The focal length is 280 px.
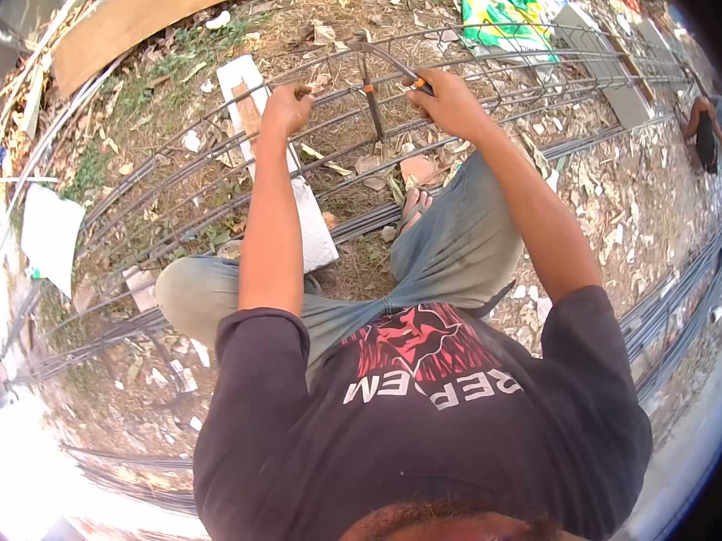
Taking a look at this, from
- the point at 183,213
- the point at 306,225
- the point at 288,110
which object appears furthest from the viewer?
the point at 183,213

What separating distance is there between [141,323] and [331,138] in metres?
0.92

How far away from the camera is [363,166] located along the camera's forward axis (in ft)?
2.45

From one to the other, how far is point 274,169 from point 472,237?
0.991ft

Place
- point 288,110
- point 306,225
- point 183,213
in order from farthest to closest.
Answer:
point 183,213 → point 306,225 → point 288,110

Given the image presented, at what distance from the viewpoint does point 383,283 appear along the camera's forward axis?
78.3 centimetres

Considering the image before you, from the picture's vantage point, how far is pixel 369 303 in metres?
0.49

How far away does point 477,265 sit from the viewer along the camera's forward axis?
403 millimetres

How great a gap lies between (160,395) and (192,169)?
2.948 feet

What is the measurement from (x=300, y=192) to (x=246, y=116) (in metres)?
0.20

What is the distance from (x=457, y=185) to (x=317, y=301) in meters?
0.30

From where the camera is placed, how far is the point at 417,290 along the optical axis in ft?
1.49

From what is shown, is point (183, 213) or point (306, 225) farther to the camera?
point (183, 213)

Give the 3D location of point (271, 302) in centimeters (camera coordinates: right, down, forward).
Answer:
(-10.9, 3.9, 32.5)

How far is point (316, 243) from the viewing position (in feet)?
1.83

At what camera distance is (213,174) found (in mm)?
722

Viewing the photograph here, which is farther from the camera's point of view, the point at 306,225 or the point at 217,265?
the point at 306,225

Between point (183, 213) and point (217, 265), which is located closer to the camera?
point (217, 265)

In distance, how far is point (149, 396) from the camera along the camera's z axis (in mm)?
795

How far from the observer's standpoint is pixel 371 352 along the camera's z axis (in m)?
0.31

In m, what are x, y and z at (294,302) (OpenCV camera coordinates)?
(-0.085, 0.042, 0.349)

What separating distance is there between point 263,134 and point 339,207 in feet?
1.35

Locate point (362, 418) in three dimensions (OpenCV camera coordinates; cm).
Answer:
(0.4, 12.1, 20.5)
